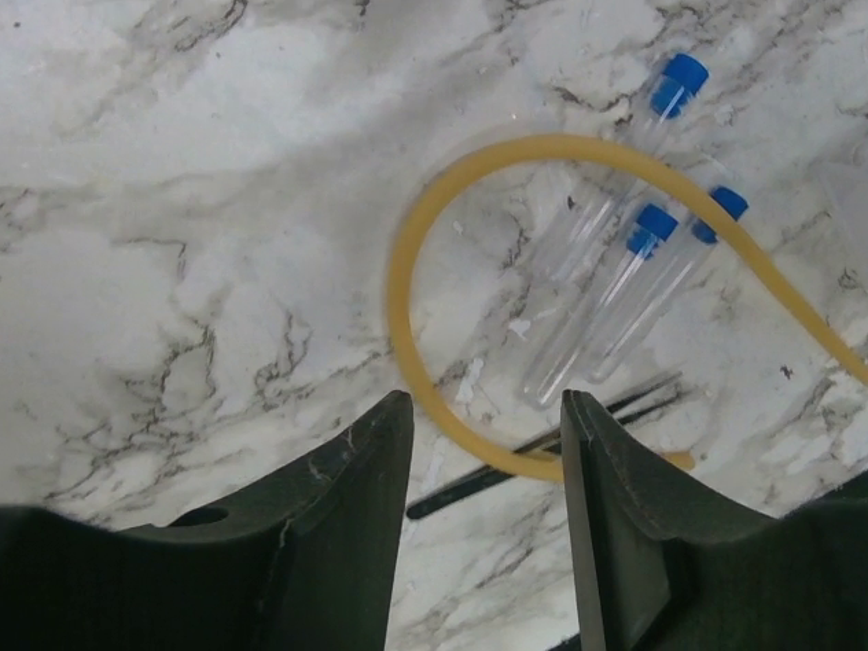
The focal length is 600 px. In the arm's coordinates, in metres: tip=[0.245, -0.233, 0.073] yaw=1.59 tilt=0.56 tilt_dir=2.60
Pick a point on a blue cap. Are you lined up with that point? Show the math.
Blue cap: pixel (686, 73)
Spot straight below the gripper: (440, 317)
Gap right in the image ≈ 0.076 m
Gap up in the image ≈ 0.077 m
Image right, in the arm's axes = (cos(yaw), sin(yaw)) = (cos(1.59), sin(1.59)) = (-0.019, 1.000)
Image up, in the arm's axes = (-sin(yaw), cos(yaw)) = (-1.000, -0.019)
Move = gap right * image right + gap up * image up = 0.076 * (-0.019, 1.000) + 0.077 * (-1.000, -0.019) = (-0.078, 0.075) m
New position = tip + move = (0.245, -0.233) + (-0.078, 0.075) = (0.167, -0.158) m
Length of the move = sqrt((-0.078)^2 + 0.075^2) = 0.108 m
Lined up (within 0.02 m)? 0.108 >= 0.02, so no
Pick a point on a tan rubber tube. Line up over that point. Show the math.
Tan rubber tube: pixel (551, 146)
Spot straight below the gripper: (440, 317)
Gap right in the image ≈ 0.037 m
Gap up in the image ≈ 0.055 m
Image right, in the arm's axes = (cos(yaw), sin(yaw)) = (cos(1.59), sin(1.59)) = (-0.019, 1.000)
Image up, in the arm's axes = (-sin(yaw), cos(yaw)) = (-1.000, -0.019)
Move = gap right * image right + gap up * image up = 0.037 * (-0.019, 1.000) + 0.055 * (-1.000, -0.019) = (-0.056, 0.036) m
New position = tip + move = (0.245, -0.233) + (-0.056, 0.036) = (0.189, -0.197) m
Length of the move = sqrt((-0.056)^2 + 0.036^2) = 0.067 m
Lined up already (within 0.02 m)? 0.067 >= 0.02, so no
